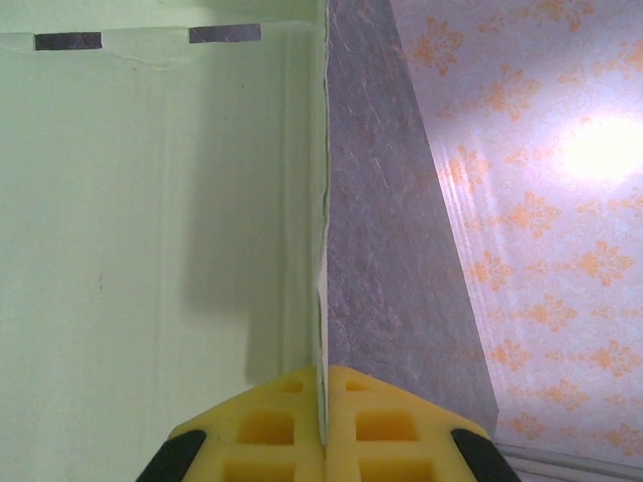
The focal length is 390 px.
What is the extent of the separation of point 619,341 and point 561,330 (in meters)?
0.06

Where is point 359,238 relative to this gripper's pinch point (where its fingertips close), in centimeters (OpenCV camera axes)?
(2.6, -3.5, 21.6)

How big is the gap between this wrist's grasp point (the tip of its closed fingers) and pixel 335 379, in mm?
12

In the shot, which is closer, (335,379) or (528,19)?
(335,379)

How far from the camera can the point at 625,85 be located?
0.37m

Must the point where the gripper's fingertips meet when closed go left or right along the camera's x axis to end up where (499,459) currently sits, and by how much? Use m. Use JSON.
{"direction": "right", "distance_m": 0.025}

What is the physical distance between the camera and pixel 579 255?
458mm

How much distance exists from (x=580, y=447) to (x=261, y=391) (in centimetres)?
70.3

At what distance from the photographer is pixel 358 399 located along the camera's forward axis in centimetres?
7.4

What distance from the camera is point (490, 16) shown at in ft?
1.28

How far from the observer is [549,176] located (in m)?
0.43

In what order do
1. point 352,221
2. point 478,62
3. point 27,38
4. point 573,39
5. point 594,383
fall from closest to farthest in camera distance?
point 27,38 < point 352,221 < point 573,39 < point 478,62 < point 594,383

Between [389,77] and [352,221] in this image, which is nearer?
[352,221]

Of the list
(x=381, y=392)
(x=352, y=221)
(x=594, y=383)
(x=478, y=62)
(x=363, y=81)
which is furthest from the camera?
(x=594, y=383)

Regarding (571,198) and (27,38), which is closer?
(27,38)

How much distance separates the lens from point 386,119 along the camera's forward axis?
1.236ft

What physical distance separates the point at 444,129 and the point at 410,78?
0.07 m

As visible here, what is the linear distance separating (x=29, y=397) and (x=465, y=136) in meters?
0.45

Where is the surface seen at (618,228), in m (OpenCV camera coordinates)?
(0.321, -0.010, 0.426)

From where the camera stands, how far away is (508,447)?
64.5cm

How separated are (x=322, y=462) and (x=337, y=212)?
235 mm

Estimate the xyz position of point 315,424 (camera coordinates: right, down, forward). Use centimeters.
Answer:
(-0.2, 3.2, 6.6)

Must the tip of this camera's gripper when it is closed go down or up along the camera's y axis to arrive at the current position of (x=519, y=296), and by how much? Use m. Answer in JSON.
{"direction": "down", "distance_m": 0.043}

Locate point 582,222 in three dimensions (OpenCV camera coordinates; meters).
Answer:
(0.290, -0.017, 0.440)

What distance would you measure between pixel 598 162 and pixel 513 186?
3.31 inches

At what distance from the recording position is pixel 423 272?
415 millimetres

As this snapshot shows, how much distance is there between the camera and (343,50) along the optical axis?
32.2 centimetres
